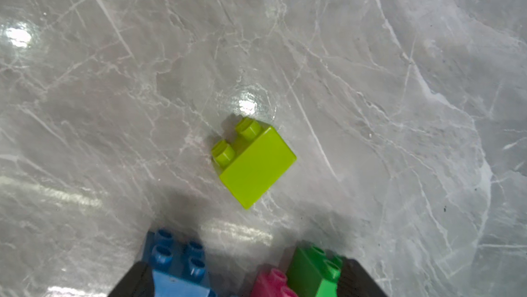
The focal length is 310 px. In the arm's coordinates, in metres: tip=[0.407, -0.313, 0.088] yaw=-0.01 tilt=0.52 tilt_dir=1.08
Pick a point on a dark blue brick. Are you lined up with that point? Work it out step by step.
Dark blue brick: pixel (180, 261)
Spot straight below the gripper: (214, 202)
Error right in the picture: about -0.019 m
Error up in the picture: about -0.019 m
Picture right, in the arm's axes = (cos(yaw), sin(yaw)) = (cos(-0.01), sin(-0.01)) = (1.000, -0.010)
Picture up, in the arm's axes = (-sin(yaw), cos(yaw)) = (0.010, 1.000)
Move = error right * picture right + error up * picture up = -0.019 * (1.000, -0.010) + (-0.019) * (0.010, 1.000) = (-0.019, -0.019) m
Target = tip + move = (0.407, -0.313) + (-0.019, -0.019) = (0.388, -0.332) m
Distance to move = sqrt((-0.019)^2 + (-0.019)^2) = 0.027 m
Lined up (within 0.02 m)? 0.027 >= 0.02, so no
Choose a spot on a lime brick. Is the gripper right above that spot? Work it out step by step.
Lime brick: pixel (254, 164)
Spot straight below the gripper: (214, 202)
Error right in the picture: about 0.013 m
Error up in the picture: about 0.025 m
Picture right, in the arm's axes = (cos(yaw), sin(yaw)) = (cos(-0.01), sin(-0.01)) = (1.000, -0.010)
Picture up, in the arm's axes = (-sin(yaw), cos(yaw)) = (0.010, 1.000)
Move = error right * picture right + error up * picture up = 0.013 * (1.000, -0.010) + 0.025 * (0.010, 1.000) = (0.013, 0.025) m
Target = tip + move = (0.407, -0.313) + (0.013, 0.025) = (0.420, -0.288) m
Distance to move = sqrt(0.013^2 + 0.025^2) = 0.028 m
Lined up (within 0.02 m)? 0.028 >= 0.02, so no
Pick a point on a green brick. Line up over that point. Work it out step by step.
Green brick: pixel (317, 285)
Spot straight below the gripper: (214, 202)
Error right in the picture: about 0.044 m
Error up in the picture: about -0.032 m
Picture right, in the arm's axes = (cos(yaw), sin(yaw)) = (cos(-0.01), sin(-0.01)) = (1.000, -0.010)
Picture up, in the arm's axes = (-sin(yaw), cos(yaw)) = (0.010, 1.000)
Move = error right * picture right + error up * picture up = 0.044 * (1.000, -0.010) + (-0.032) * (0.010, 1.000) = (0.044, -0.032) m
Target = tip + move = (0.407, -0.313) + (0.044, -0.032) = (0.451, -0.345) m
Distance to move = sqrt(0.044^2 + (-0.032)^2) = 0.054 m
Already lined up (within 0.02 m)? 0.054 >= 0.02, so no
